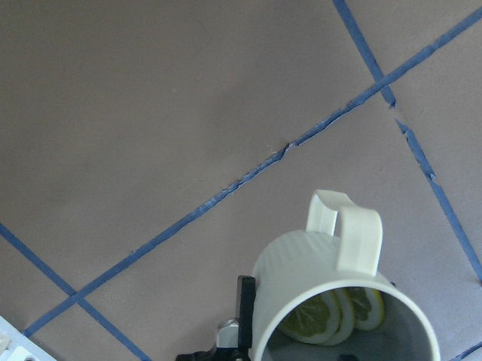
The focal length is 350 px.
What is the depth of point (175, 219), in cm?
37.3
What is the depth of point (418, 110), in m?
0.361
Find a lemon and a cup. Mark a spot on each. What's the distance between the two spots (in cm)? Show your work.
Lemon: at (312, 323), depth ≈ 18.9 cm
Cup: at (305, 263), depth ≈ 17.1 cm
Offset across the image ≈ 3.7 cm
Depth offset = 18.9 - 17.1 = 1.8 cm
Straight-line distance = sqrt(offset across the image^2 + depth offset^2) = sqrt(3.7^2 + 1.8^2) = 4.1 cm
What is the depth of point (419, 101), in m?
0.359
